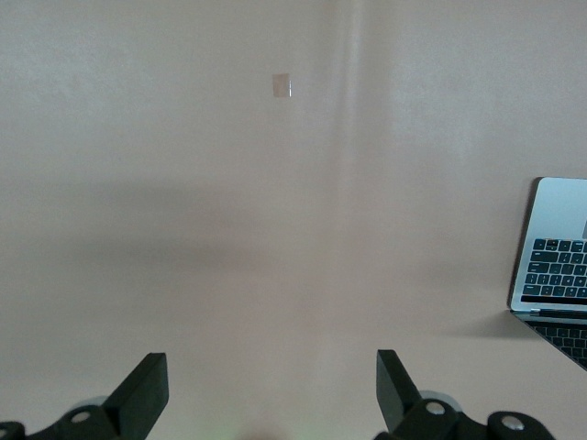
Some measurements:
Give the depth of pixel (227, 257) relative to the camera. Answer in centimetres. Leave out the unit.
54.0

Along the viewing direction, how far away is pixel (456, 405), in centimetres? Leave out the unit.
60.7

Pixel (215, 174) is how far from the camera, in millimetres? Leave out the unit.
509

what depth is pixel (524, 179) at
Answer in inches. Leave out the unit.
20.1

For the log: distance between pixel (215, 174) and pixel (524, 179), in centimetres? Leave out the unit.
44.7

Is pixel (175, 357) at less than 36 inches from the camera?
yep

